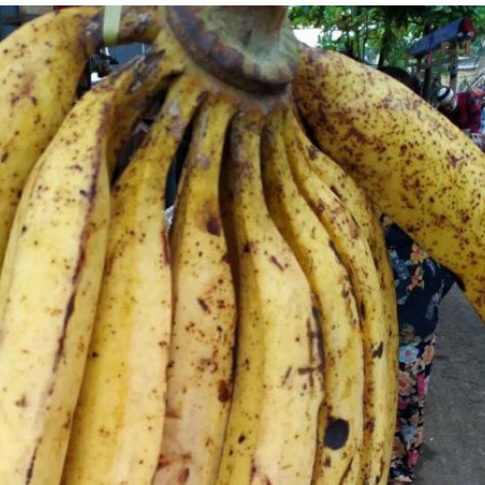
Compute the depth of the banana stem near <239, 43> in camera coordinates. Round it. 44 centimetres
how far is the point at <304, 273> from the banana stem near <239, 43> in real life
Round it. 10 centimetres
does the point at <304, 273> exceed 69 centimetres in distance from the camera no
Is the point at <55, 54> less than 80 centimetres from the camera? yes
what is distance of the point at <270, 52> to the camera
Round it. 44 centimetres
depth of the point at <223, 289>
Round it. 45 centimetres
